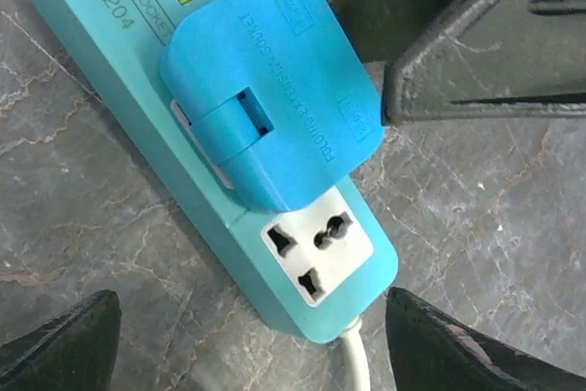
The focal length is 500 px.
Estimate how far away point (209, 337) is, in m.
0.19
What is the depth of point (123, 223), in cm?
17.7
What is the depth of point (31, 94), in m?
0.17
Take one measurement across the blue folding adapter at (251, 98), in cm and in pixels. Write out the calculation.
Actual size: about 7.6 cm
Opposite edges: (154, 170), (343, 32)
Apparent size = sqrt((343 - 154)^2 + (170 - 32)^2) = 234 px
